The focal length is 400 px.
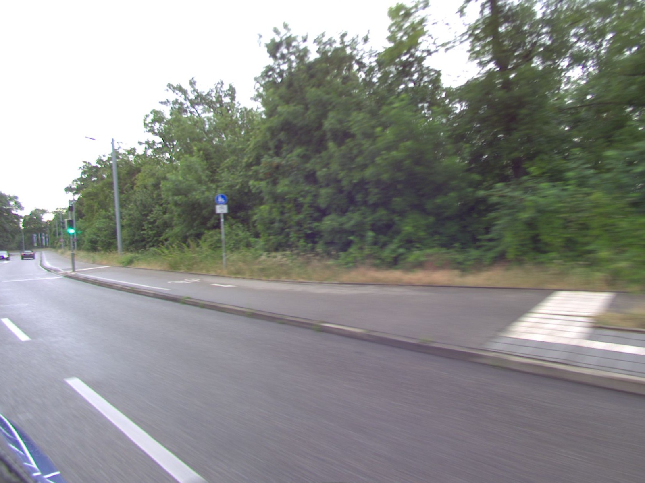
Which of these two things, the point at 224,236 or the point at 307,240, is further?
the point at 224,236

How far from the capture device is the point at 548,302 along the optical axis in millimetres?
6849

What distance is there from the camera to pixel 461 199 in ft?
41.8

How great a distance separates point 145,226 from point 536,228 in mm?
26745

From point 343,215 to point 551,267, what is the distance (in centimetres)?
685

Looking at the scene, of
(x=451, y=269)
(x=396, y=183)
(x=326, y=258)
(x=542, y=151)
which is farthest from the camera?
(x=542, y=151)

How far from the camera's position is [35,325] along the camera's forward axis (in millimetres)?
8116

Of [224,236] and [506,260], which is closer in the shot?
[506,260]

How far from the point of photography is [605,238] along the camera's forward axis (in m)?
8.39

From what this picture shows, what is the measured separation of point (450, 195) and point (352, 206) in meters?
3.29

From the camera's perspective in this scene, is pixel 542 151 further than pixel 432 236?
Yes

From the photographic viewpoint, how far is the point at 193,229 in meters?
21.2

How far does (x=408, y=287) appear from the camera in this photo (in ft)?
31.2

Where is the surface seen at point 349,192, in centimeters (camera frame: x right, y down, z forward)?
(108, -188, 1598)

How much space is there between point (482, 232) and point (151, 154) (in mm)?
57754

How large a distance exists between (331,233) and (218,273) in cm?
518

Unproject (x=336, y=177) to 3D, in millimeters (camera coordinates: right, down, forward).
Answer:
(505, -2188, 14037)

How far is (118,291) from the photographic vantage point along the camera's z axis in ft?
46.1

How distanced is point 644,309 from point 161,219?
23.6 m

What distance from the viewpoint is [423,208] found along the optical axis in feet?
44.5

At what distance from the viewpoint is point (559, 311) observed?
624cm

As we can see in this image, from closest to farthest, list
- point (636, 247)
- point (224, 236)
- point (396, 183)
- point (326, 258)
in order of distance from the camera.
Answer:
point (636, 247), point (396, 183), point (326, 258), point (224, 236)

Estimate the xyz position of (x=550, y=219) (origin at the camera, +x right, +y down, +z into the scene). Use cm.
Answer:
(544, -51, 941)
